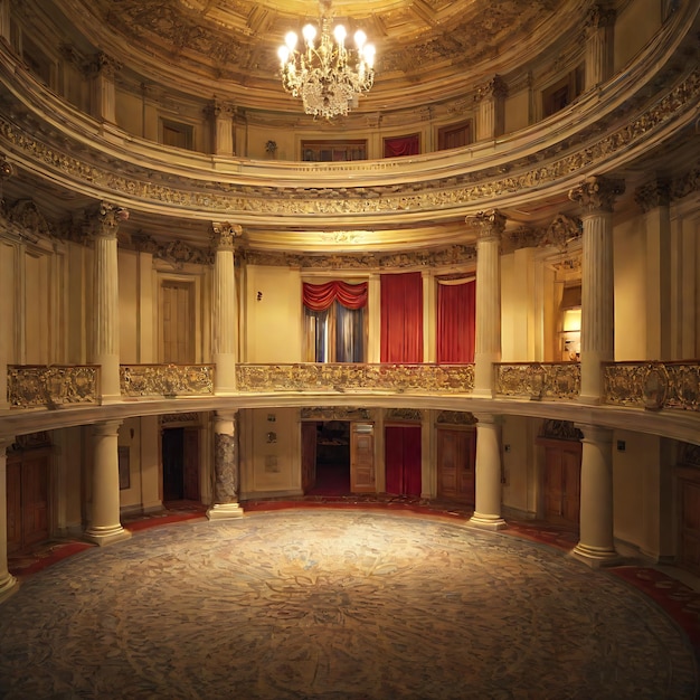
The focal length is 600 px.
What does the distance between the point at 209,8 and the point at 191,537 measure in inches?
426

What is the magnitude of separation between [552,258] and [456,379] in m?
3.51

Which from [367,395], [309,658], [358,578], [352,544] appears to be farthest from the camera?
[367,395]

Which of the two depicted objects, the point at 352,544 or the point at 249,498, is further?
the point at 249,498

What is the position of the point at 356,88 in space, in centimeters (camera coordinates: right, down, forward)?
(10, -411, 941)

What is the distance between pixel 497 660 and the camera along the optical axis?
7426 millimetres

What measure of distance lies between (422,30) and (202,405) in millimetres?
9381

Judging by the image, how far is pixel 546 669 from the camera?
7203mm

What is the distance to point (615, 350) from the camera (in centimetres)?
1205

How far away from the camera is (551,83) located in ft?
41.0

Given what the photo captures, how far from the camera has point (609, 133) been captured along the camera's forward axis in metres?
10.2

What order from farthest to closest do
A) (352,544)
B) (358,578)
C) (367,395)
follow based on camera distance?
(367,395) → (352,544) → (358,578)

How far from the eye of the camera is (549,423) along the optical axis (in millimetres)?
13859

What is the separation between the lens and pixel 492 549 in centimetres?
1173

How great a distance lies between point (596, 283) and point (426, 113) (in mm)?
6764

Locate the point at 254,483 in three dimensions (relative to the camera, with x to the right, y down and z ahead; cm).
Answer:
(-259, 363, 1622)

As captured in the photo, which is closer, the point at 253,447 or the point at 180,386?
the point at 180,386

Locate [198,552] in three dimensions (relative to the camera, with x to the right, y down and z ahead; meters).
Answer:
(-2.93, 3.92, 11.55)

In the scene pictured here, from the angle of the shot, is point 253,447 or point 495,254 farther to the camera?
point 253,447

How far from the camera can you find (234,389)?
550 inches

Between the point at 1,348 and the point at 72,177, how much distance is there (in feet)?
12.7

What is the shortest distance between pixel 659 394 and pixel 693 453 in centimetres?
237

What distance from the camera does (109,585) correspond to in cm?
985
